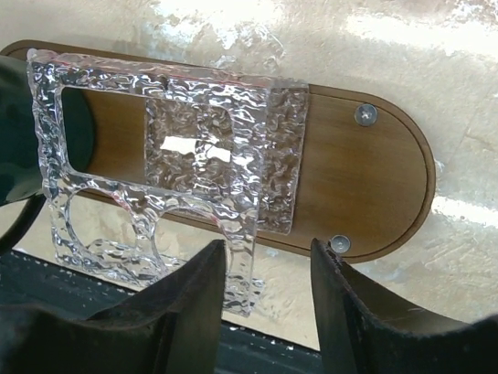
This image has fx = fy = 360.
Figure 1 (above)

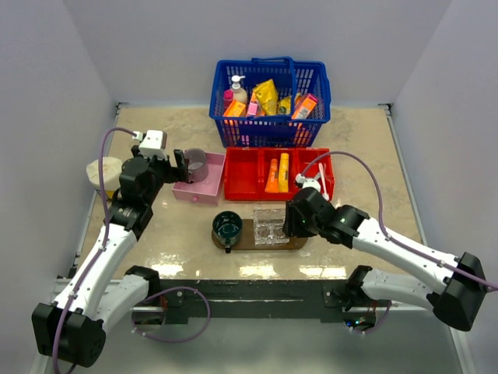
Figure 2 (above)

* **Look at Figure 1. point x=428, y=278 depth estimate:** 0.225 m
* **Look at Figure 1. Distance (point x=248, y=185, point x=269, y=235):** 0.097 m
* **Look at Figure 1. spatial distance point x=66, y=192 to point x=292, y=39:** 0.151 m
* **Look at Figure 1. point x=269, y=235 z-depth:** 0.227 m
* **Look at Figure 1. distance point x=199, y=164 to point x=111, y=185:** 0.079 m
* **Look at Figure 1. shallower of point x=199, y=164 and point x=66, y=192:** point x=66, y=192
